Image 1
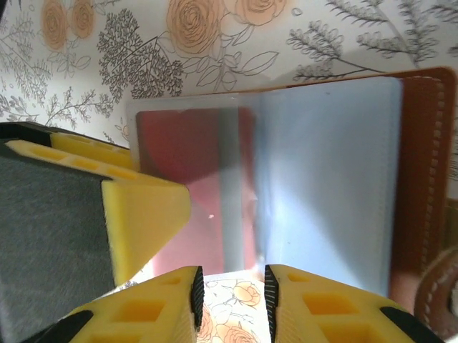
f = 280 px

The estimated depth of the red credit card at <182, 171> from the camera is 5 in.
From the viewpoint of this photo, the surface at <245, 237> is 6 in away.
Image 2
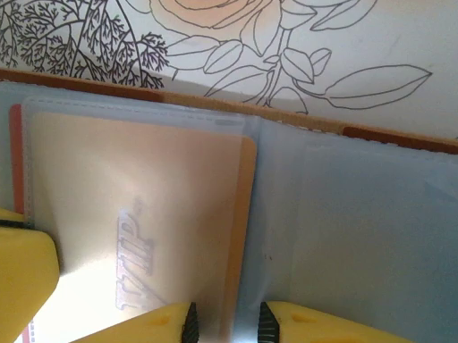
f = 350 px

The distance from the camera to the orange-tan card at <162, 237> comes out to 3 in.
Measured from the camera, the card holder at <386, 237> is 3 in away.
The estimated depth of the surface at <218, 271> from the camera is 3 in.
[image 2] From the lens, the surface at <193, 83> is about 3 in away.
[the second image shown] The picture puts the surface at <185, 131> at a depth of 3 in.
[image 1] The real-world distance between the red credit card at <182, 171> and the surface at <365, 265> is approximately 3 in.
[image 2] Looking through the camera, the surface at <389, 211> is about 3 in away.
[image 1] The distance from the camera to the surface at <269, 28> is 5 in.
